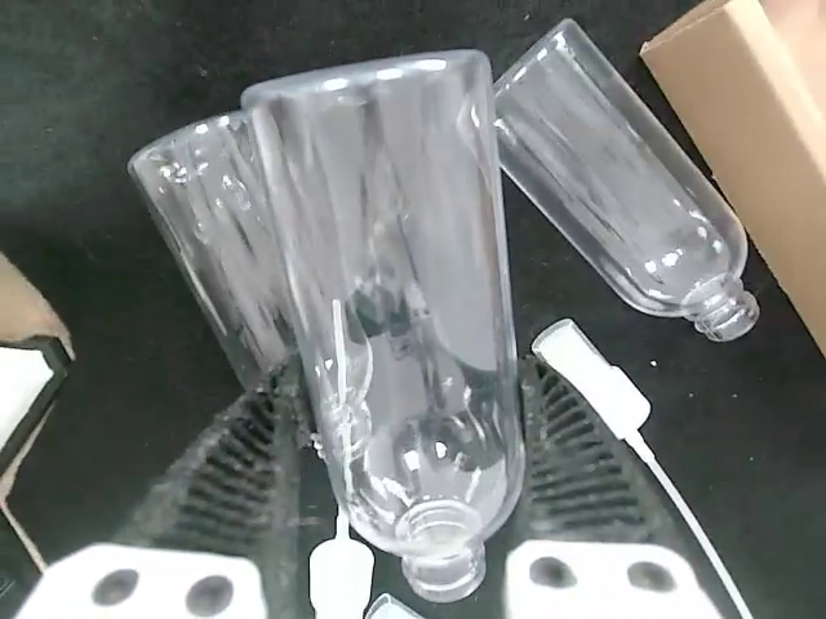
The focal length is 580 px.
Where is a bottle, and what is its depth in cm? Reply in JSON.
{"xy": [589, 154], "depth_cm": 17.6}
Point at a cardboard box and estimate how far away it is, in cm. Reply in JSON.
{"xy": [741, 76], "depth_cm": 16.0}
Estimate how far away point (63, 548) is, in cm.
21.4
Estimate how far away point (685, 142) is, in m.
0.203
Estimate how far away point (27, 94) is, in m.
0.188
